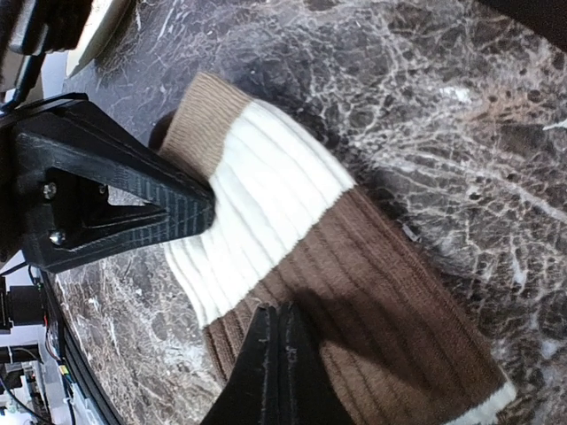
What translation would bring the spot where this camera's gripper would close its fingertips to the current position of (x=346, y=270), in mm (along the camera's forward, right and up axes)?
(2, 19, 14)

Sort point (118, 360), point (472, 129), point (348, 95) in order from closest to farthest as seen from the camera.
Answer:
point (472, 129)
point (348, 95)
point (118, 360)

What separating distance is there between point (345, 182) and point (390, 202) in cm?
1.4

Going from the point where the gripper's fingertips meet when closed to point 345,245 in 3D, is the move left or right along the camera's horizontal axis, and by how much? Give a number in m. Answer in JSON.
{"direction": "right", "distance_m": 0.019}

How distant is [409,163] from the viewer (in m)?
0.08

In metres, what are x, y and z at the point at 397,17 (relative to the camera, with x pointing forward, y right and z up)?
(0.078, 0.039, 0.063)

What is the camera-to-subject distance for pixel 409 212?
0.08m

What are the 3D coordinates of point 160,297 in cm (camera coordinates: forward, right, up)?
(15.0, -6.1, -4.5)

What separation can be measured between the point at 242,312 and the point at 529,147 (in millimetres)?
104

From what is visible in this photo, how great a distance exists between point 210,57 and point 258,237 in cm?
9.6

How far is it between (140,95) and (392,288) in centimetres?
19.4

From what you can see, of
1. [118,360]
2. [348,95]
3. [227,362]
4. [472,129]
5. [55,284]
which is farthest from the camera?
[55,284]

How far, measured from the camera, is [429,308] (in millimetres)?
68

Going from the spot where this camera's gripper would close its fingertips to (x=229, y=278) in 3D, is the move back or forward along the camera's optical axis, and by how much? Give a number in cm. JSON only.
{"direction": "forward", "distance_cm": 3.1}

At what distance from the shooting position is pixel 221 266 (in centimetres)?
11.4

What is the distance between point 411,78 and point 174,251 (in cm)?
11.6

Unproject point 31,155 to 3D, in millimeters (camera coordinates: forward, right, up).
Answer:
(80, -84, 20)

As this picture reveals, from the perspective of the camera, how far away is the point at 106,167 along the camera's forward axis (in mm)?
93

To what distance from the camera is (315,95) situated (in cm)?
9.7

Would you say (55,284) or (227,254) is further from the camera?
(55,284)

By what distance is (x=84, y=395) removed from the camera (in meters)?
0.27

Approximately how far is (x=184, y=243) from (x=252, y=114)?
0.207 feet

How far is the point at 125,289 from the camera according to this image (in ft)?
0.59

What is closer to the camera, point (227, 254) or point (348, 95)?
point (348, 95)

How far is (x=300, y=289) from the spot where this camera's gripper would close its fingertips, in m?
0.01

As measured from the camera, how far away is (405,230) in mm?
76

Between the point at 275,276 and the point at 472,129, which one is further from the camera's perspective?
the point at 275,276
